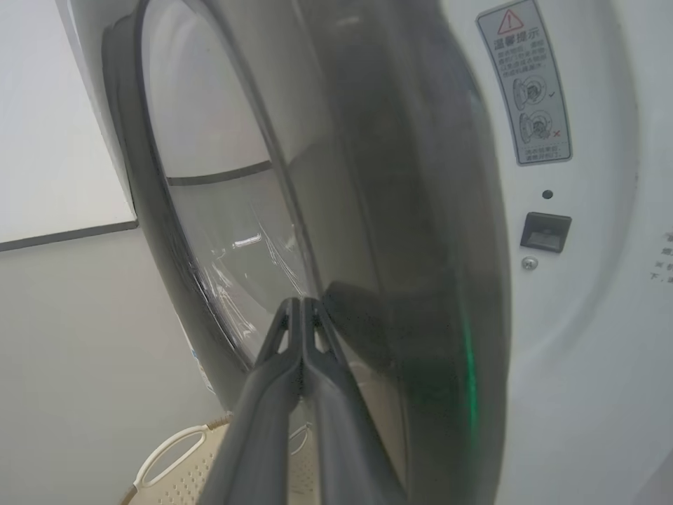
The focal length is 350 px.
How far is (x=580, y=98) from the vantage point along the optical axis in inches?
6.81

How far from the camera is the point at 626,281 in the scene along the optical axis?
0.185 metres

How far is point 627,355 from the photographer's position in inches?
7.79

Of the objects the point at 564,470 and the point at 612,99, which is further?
the point at 564,470

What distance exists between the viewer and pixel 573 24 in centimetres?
15.9

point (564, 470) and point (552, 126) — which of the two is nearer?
point (552, 126)

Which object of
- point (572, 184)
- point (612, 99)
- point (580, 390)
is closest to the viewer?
point (612, 99)

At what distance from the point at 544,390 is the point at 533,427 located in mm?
32

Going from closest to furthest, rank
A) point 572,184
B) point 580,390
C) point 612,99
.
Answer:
point 612,99, point 572,184, point 580,390

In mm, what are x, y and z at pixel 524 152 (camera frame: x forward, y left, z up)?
(197, -101, 54)

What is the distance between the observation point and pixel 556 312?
8.86 inches

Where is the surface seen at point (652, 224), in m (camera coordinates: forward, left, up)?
(0.167, -0.142, 0.013)

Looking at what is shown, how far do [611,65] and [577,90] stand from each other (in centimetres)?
1.9

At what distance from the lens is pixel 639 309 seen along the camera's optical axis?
18.5cm

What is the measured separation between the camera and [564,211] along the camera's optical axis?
7.86 inches

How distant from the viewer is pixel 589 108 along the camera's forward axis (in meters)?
0.172

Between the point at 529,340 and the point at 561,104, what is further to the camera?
the point at 529,340

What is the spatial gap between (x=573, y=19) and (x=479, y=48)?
0.134 ft

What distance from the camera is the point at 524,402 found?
252 millimetres

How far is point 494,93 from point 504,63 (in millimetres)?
15

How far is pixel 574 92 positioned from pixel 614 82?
0.058 ft

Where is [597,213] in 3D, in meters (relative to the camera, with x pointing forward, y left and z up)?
(0.190, -0.134, 0.020)

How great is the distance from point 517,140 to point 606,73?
1.82 inches
